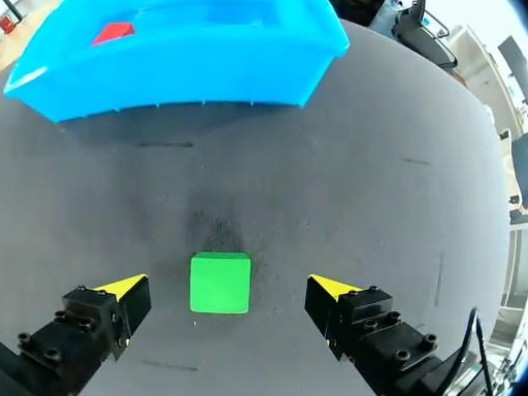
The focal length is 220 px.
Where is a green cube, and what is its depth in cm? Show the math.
Pixel: (220, 284)
Edges: (190, 283), (250, 283)
Size in the image = 250 - 190 = 60 px
Physical size ≈ 2.8 cm
Distance = focal length · physical size / size in the image = 220 · 2.8 / 60 = 10.3 cm
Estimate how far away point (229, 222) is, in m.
0.129
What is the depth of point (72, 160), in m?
0.129
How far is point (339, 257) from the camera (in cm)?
12.8
